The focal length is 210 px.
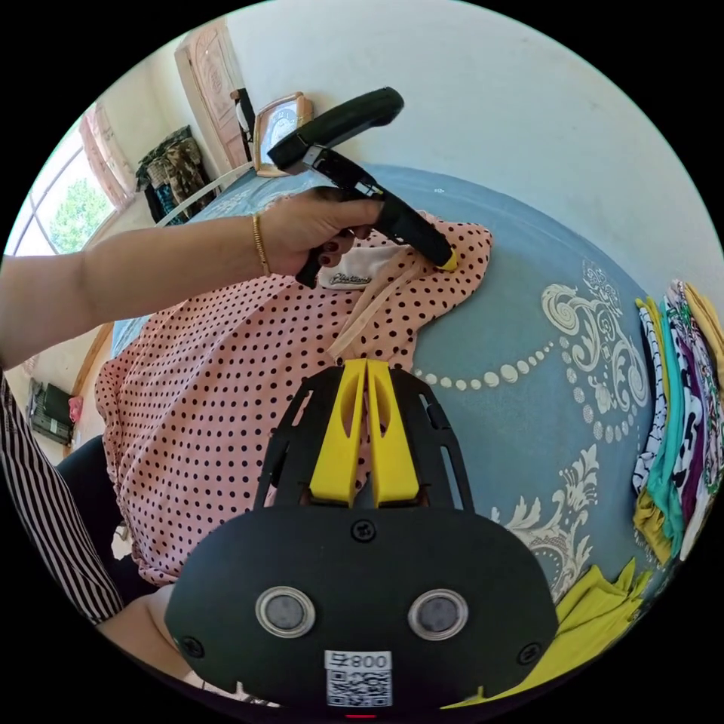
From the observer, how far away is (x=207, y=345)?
0.236 meters

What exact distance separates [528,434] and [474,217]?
0.358 metres

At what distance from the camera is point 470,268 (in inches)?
8.41

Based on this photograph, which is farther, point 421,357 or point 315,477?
point 421,357

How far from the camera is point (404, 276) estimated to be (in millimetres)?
212

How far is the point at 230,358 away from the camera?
0.220m

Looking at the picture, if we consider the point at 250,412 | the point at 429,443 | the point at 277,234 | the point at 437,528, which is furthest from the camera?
the point at 250,412

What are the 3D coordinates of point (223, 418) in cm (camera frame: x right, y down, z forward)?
(-14.5, 5.3, 19.3)

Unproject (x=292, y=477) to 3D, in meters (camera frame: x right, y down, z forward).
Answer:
(-0.022, 0.036, 0.062)

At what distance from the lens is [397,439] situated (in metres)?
0.076

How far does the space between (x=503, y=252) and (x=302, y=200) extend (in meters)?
0.284

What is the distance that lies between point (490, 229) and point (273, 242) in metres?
0.338

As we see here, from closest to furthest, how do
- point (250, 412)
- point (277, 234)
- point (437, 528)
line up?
1. point (437, 528)
2. point (277, 234)
3. point (250, 412)

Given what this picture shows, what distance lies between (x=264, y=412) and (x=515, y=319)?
28.5 centimetres

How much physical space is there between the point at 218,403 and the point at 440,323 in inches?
10.02

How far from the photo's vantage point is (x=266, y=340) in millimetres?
225

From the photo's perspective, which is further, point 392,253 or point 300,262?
point 392,253

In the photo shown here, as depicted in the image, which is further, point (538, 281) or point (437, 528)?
point (538, 281)

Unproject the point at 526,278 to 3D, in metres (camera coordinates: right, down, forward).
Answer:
(0.224, -0.121, 0.222)

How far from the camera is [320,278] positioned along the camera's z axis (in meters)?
0.254

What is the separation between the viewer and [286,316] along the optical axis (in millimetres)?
237

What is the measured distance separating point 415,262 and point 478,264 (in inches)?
3.02

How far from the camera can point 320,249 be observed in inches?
6.81
